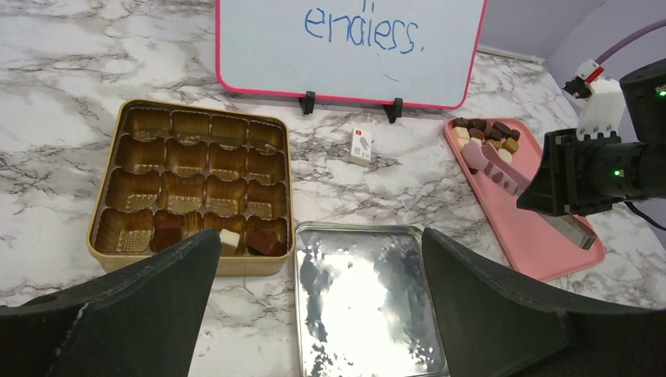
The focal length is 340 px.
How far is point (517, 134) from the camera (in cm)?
64.8
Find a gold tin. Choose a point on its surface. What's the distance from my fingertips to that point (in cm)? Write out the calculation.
Where the fingertips would meet: at (319, 235), depth ≈ 14.9 cm
Gold tin: at (197, 173), depth ≈ 39.0 cm
Ahead = object depth - fingertip depth = 39.0 - 14.9 = 24.1 cm
Right of the fingertips ≈ -15.2 cm
Down from the fingertips ≈ -4.1 cm
Straight-line distance = sqrt(ahead^2 + right^2 + down^2) = sqrt(24.1^2 + (-15.2)^2 + (-4.1)^2) = 28.8 cm
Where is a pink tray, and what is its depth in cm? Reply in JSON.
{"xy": [544, 255], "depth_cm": 53.7}
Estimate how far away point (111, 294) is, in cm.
7.8
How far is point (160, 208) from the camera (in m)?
0.322
